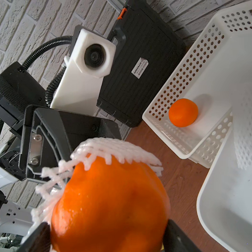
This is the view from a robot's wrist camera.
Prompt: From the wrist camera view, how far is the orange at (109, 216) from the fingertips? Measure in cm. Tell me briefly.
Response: 2.4cm, roughly.

